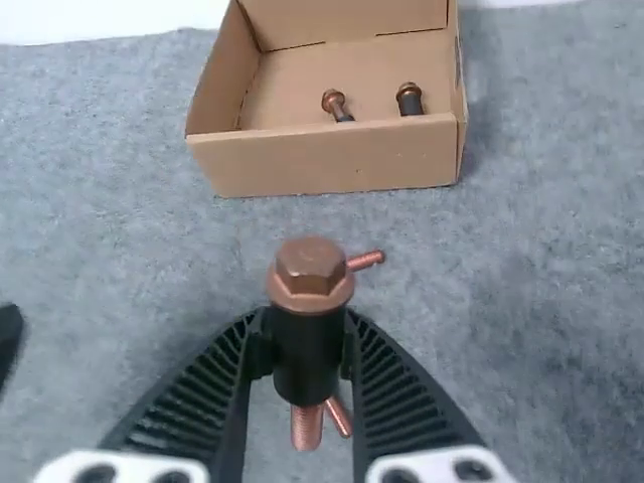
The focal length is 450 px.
1. what depth is the held bolt at (310,274) at
No need to be exact. Write numbers in words.
Eleven centimetres.
2. In the actual world, the held bolt at (310,274) is how far from the held sleeve at (305,353)? No need to be exact. Write numbers in words.
Two centimetres.
3. How far away from the viewer does the held sleeve at (305,353) sit? No need to be exact. Write numbers in words.
Twelve centimetres.
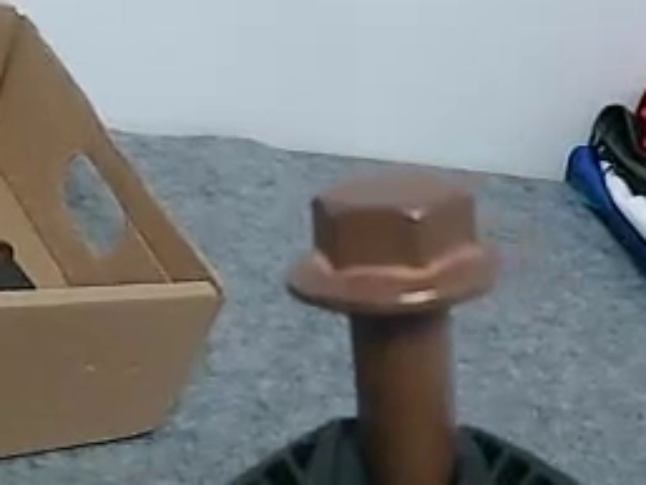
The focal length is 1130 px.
4. what depth is the copper-coloured bolt at (393,255) at
No need to be exact. Write numbers in words.
Twelve centimetres.
5. In the actual world, the spot at pixel (51,89) is how far from the copper-coloured bolt at (393,255)? No need to be exact. Write numbers in words.
Thirty-nine centimetres.
6. How far away from the viewer does the spot at pixel (51,89) sit? No need to be exact. Write numbers in words.
Forty-eight centimetres.
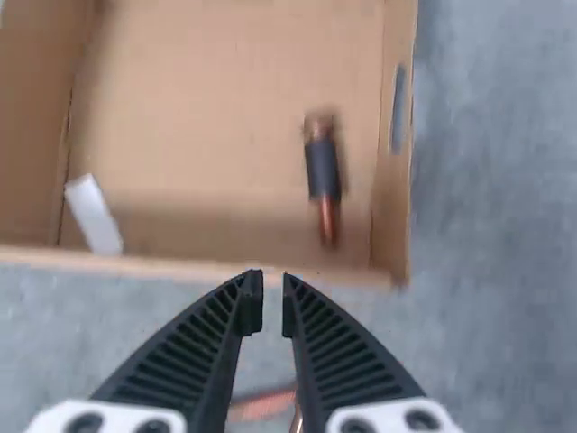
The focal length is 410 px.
7. what depth is the spot at pixel (325,394) at
No need to be exact. Write numbers in words.
Eight centimetres.
8. In the actual world, the spot at pixel (256,206) is how far from the white tape strip at (93,215)? No need to be exact. Write numbers in words.
Nine centimetres.
9. How far away from the viewer does the spot at pixel (272,335) sit? No need to be exact. Write numbers in words.
Twenty-two centimetres.
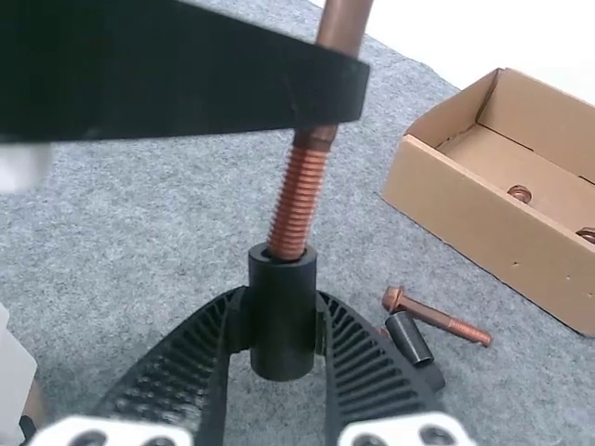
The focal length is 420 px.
10. what depth is the spot at pixel (172,216) at
No need to be exact. Write numbers in words.
Thirty-two centimetres.
11. In the actual world, the spot at pixel (211,168) is how far from the black sleeve at (281,277)? No need to be exact. Write numbers in words.
Twenty-seven centimetres.
12. How far away from the viewer does the spot at pixel (211,289) sit? No need to be exact. Write numbers in words.
Twenty-nine centimetres.
